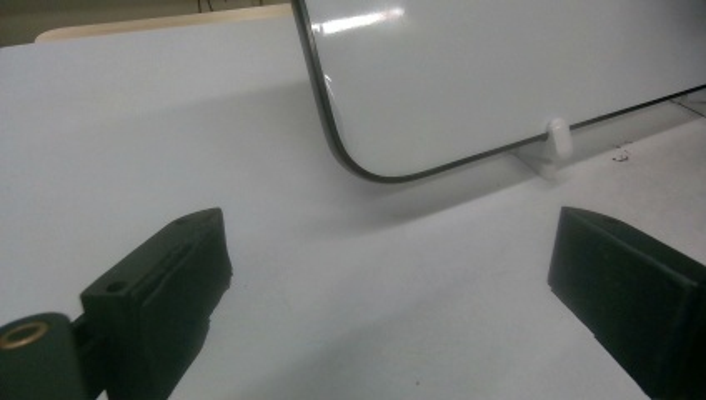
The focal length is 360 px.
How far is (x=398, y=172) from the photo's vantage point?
0.566 ft

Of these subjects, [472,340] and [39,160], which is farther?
[39,160]

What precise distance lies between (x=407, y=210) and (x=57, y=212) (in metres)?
0.183

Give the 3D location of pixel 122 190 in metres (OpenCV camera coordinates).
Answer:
(-0.127, -0.005, 0.198)

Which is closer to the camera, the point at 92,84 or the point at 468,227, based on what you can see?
the point at 468,227

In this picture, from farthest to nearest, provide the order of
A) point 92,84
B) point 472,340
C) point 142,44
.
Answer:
point 142,44 > point 92,84 > point 472,340

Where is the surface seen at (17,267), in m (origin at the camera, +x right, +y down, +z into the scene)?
(-0.153, 0.031, 0.163)

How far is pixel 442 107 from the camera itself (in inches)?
6.99

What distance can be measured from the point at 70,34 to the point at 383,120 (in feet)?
1.252

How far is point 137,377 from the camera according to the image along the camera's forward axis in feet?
0.194

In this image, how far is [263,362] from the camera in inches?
5.50

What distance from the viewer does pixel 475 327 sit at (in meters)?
0.153

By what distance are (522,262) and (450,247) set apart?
0.115 feet

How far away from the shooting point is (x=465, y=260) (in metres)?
0.176

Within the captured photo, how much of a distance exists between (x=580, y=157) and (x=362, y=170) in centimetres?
16.1

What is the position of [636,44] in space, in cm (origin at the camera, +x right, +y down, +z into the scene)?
(17.7, -9.8, 22.4)

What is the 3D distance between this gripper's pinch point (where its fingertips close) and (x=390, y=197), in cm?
9.1

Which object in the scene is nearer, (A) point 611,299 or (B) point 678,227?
(A) point 611,299

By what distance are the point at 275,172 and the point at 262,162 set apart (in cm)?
1.3

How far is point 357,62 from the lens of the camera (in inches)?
6.35

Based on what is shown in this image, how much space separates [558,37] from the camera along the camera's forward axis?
0.659 feet

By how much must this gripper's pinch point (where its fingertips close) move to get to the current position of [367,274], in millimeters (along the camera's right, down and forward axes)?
(-3, 27, 55)

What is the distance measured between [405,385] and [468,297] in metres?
0.049

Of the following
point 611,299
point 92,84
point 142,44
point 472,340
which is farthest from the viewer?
point 142,44

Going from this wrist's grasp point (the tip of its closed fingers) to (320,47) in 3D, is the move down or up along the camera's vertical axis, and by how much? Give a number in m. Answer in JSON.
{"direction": "up", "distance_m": 0.073}

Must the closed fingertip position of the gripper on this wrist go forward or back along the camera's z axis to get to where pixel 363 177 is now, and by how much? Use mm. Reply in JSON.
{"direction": "forward", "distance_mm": 55}

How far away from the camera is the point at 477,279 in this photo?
0.555 feet
